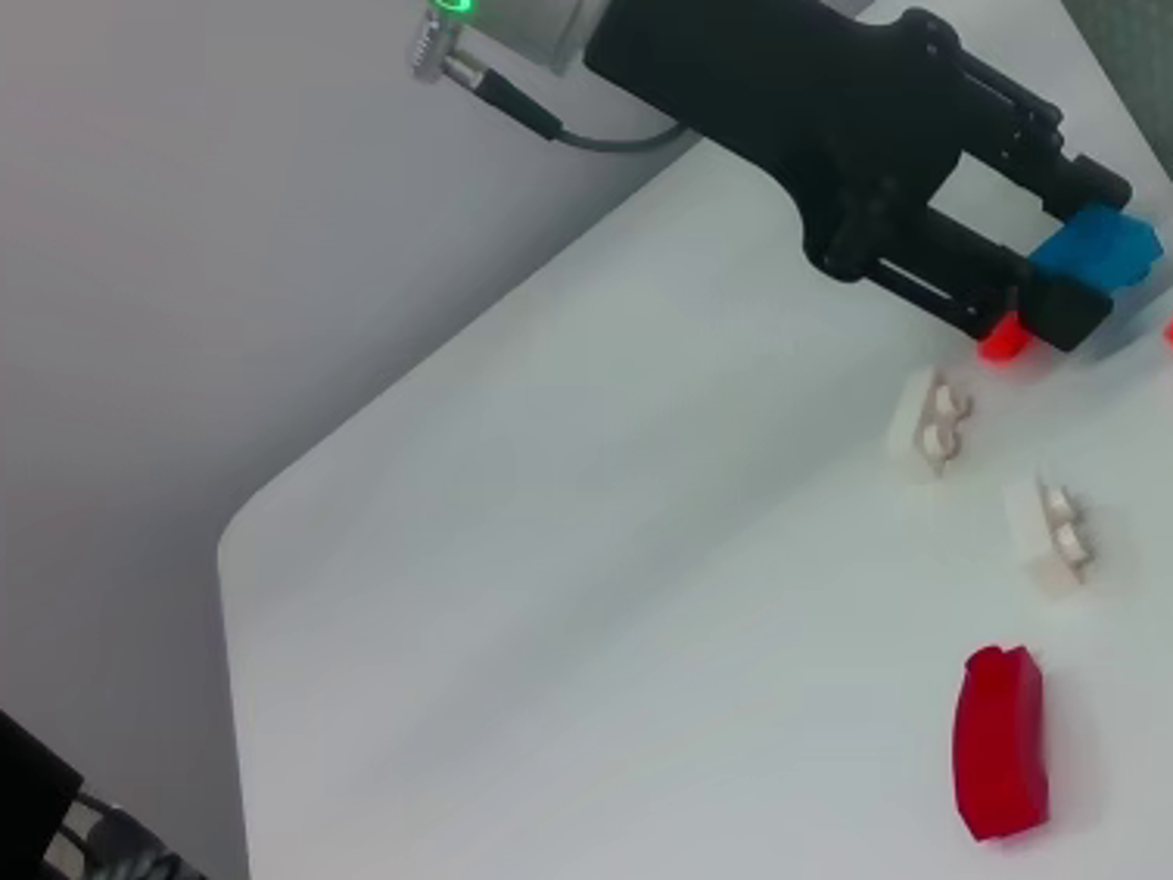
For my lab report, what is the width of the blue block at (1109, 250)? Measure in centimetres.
The blue block at (1109, 250): about 2.6 cm.
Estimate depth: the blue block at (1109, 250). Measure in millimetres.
Somewhere near 506 mm.
